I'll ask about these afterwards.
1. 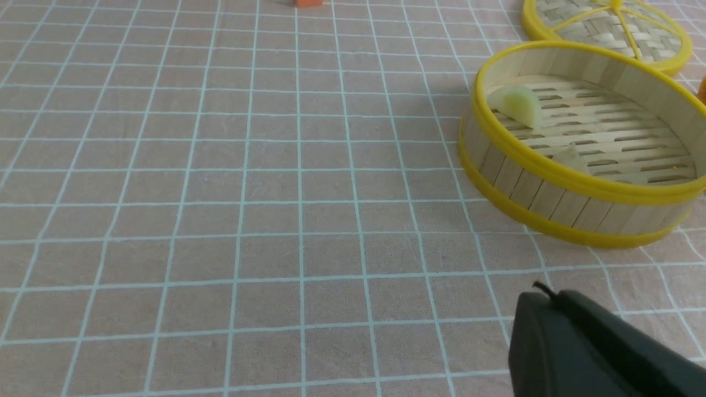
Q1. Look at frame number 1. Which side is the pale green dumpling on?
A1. right

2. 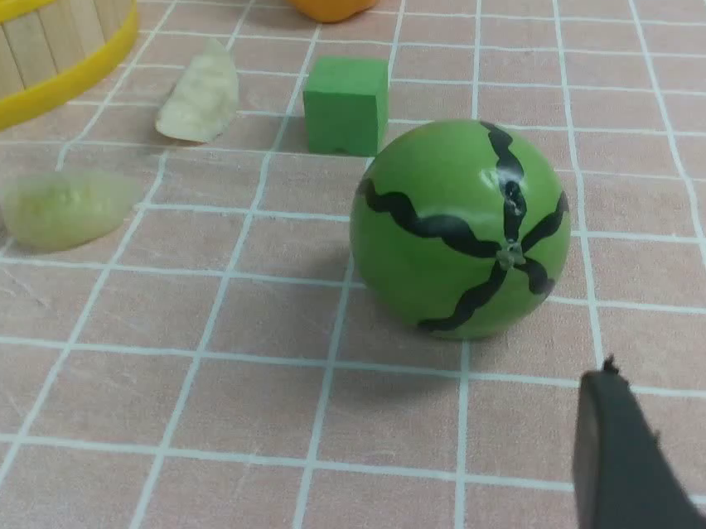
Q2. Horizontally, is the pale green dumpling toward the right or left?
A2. left

